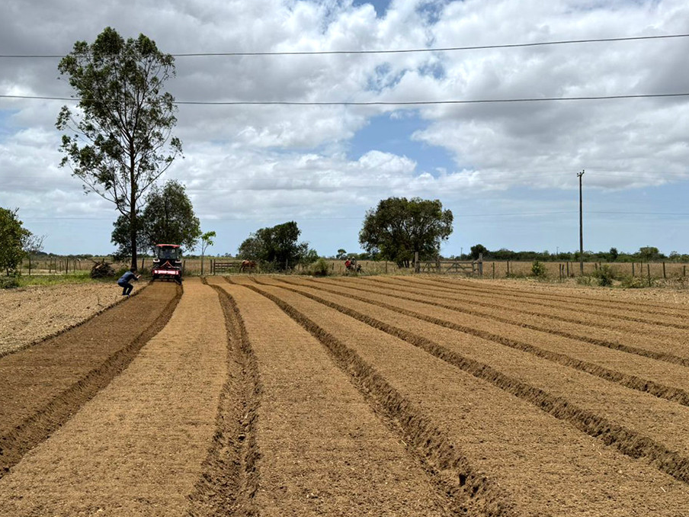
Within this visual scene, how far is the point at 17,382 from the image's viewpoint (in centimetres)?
903

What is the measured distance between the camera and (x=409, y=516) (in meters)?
4.69

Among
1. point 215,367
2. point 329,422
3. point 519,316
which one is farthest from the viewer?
point 519,316

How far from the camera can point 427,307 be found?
21193 mm

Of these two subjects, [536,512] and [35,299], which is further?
[35,299]

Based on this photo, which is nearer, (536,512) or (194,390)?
(536,512)

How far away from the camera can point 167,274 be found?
34.5 meters

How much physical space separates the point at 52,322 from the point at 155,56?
91.6 ft

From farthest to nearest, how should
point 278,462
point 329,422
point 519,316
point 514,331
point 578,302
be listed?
point 578,302 > point 519,316 > point 514,331 > point 329,422 > point 278,462

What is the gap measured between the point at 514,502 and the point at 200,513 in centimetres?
245

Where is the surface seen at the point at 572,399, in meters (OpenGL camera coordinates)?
(2.95, -1.82, -8.05)

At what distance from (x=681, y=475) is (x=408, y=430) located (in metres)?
2.76

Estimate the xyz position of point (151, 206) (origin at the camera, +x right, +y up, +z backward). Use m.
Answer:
(-14.87, 4.00, -48.74)

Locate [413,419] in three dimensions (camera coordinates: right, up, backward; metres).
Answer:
(0.81, -1.90, -7.36)

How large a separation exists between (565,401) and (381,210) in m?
61.6

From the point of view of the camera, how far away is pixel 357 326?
15996 millimetres

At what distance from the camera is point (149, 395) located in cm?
844

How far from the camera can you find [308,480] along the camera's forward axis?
17.5 feet

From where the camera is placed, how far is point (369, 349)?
12235mm

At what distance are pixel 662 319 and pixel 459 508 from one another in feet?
45.9

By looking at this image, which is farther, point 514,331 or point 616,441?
point 514,331

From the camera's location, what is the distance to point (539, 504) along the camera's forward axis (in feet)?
15.8

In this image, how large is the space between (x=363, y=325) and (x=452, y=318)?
2.85 m
